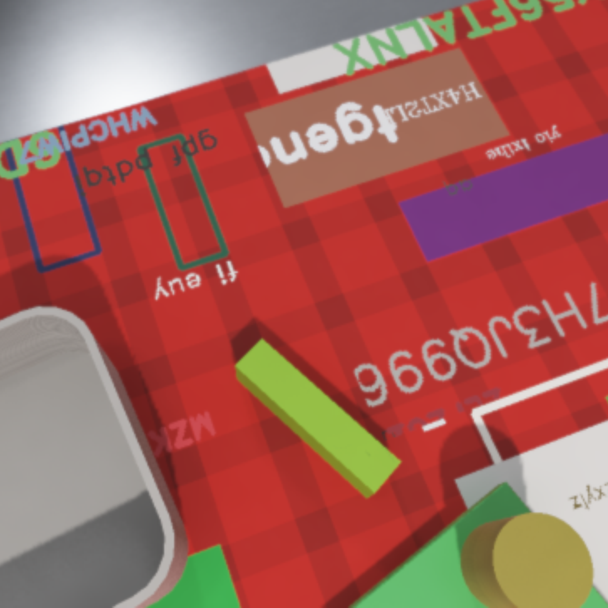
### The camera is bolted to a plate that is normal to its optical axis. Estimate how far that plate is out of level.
21 deg.

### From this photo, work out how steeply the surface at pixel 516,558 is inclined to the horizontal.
0 deg.

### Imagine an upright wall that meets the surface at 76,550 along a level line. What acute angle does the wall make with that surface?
90 deg.

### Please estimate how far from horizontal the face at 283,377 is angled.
0 deg.

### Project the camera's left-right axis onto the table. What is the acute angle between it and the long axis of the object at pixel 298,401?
42 deg.

